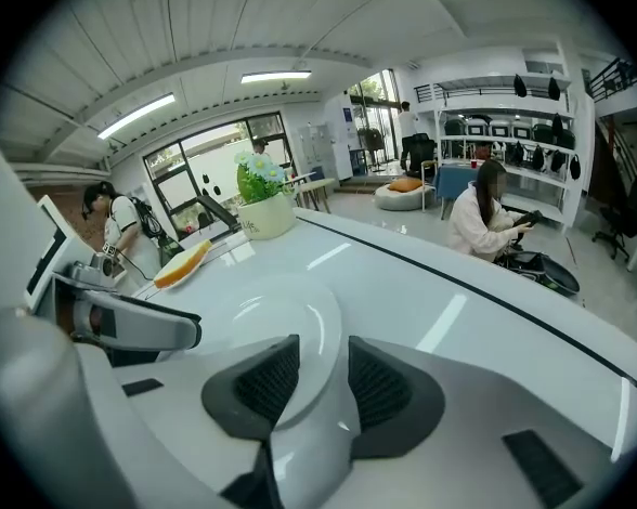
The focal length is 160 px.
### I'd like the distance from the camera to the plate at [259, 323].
It's about 15 centimeters away.

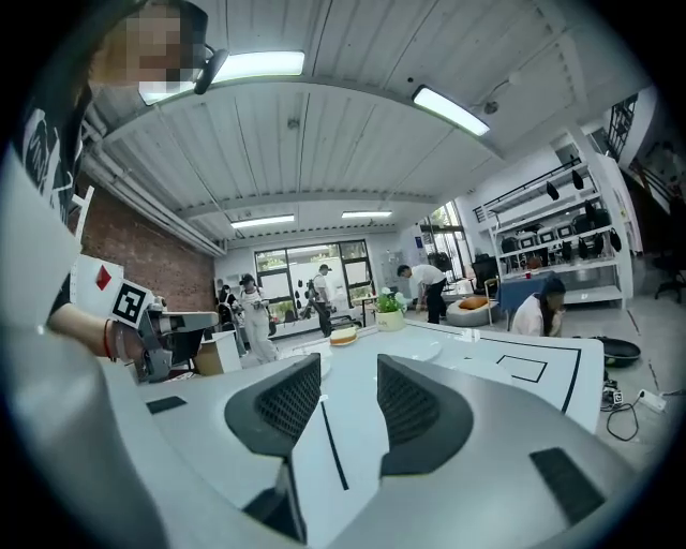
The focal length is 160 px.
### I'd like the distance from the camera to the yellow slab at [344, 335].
It's about 60 centimeters away.

